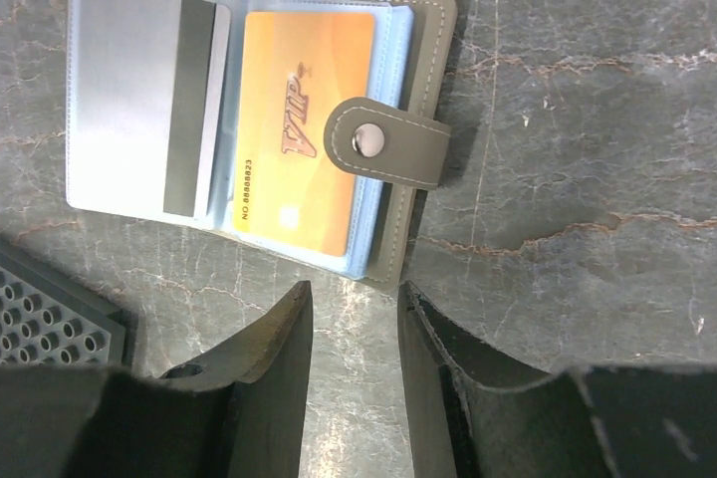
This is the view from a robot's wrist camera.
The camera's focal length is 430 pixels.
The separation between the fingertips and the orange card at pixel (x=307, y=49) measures 3.4 in.
